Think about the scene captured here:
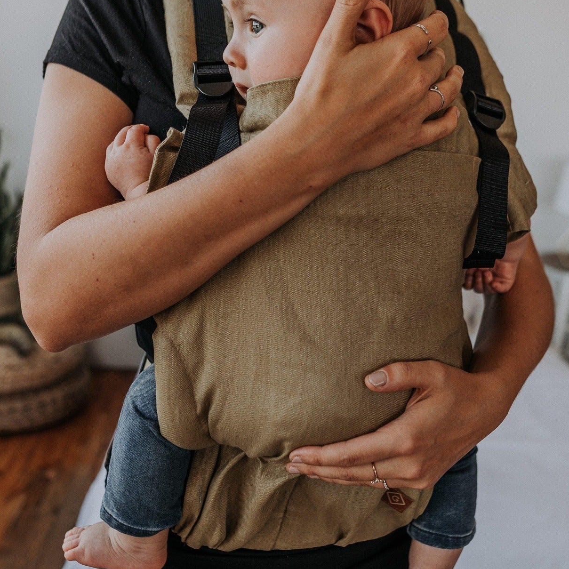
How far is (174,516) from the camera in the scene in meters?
0.73

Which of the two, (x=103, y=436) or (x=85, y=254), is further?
(x=103, y=436)

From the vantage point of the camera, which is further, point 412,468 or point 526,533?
point 526,533

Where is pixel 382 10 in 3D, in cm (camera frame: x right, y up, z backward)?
(9, 26, -63)

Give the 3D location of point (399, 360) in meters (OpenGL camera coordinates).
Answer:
(0.11, -0.07, -0.66)

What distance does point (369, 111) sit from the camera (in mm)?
588

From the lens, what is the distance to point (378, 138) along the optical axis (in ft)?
1.99

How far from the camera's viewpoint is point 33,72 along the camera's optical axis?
2723 millimetres

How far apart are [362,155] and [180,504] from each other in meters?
0.42

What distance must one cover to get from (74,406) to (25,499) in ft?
1.66

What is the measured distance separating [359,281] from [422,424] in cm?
16

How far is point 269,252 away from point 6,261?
2.12 m

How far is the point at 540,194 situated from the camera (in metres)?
3.09

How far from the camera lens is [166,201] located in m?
0.58

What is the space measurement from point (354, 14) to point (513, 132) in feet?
0.88

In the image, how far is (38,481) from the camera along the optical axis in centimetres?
232

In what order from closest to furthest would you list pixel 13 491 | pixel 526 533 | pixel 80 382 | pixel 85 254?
pixel 85 254 < pixel 526 533 < pixel 13 491 < pixel 80 382

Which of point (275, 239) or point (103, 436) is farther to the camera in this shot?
point (103, 436)

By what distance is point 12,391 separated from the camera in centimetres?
246

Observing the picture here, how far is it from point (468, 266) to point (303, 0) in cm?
31

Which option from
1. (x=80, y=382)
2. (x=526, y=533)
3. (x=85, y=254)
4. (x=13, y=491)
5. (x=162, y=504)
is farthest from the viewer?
(x=80, y=382)

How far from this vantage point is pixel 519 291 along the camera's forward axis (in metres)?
0.87

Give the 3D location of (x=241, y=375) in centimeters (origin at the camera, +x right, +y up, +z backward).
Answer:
(-4, -8, -63)
